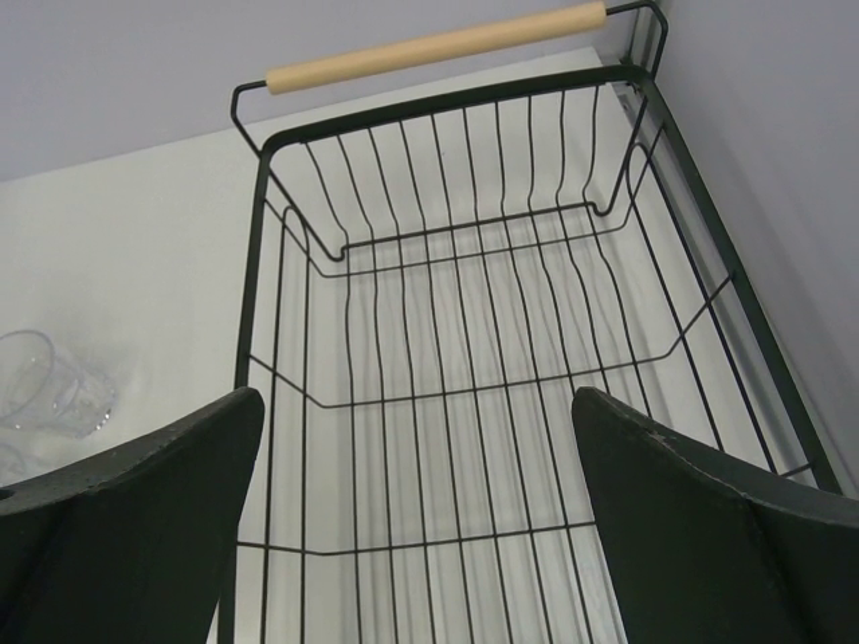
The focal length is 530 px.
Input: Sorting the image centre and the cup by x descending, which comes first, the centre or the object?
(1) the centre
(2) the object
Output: 1
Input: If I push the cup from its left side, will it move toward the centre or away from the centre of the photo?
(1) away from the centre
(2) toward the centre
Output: 2
